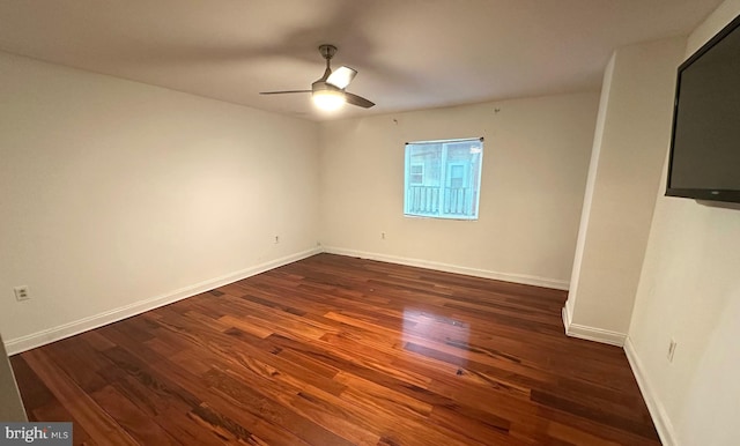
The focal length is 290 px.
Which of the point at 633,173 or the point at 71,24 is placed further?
the point at 633,173

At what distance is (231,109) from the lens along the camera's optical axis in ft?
12.2

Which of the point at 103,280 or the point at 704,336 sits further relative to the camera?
the point at 103,280

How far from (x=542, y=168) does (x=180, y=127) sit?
4.23 m

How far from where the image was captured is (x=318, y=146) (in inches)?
203

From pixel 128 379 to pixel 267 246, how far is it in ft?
8.20

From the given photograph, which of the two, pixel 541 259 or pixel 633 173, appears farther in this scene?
pixel 541 259

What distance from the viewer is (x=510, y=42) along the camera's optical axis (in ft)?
6.72

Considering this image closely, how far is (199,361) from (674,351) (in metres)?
3.06

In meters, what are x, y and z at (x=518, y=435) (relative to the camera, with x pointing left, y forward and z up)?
(-0.81, 1.59, -1.16)

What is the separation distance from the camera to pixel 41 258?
94.6 inches

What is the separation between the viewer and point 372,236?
16.1 feet

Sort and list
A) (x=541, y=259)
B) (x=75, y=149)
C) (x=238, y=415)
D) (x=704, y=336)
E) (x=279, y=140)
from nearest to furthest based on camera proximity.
1. (x=704, y=336)
2. (x=238, y=415)
3. (x=75, y=149)
4. (x=541, y=259)
5. (x=279, y=140)

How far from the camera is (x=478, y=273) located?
4.10 meters

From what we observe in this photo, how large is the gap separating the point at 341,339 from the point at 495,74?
9.11 ft

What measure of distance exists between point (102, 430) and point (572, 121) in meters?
4.77

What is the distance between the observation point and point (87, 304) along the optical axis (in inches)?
105

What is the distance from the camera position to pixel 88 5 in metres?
1.59

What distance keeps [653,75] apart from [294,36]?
99.6 inches

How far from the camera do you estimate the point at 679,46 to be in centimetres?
199

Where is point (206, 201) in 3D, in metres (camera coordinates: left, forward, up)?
(1.99, 3.55, 0.26)

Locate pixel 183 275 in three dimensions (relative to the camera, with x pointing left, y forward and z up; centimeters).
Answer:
(216, 338, -61)

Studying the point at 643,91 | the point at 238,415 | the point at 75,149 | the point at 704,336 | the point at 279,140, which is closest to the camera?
the point at 704,336
